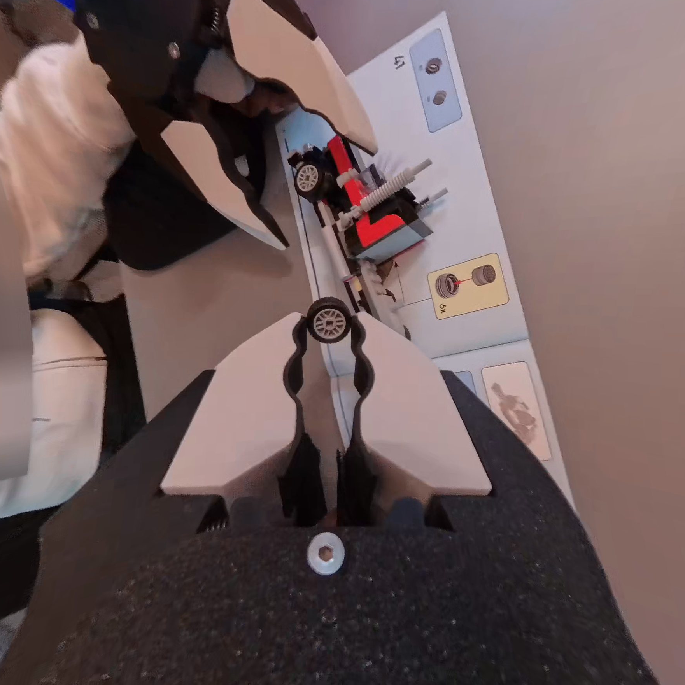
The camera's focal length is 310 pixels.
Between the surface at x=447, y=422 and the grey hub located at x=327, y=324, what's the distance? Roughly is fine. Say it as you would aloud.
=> Seventy-six millimetres.
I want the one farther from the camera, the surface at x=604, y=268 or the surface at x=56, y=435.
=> The surface at x=56, y=435.
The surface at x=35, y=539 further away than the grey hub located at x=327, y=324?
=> Yes.
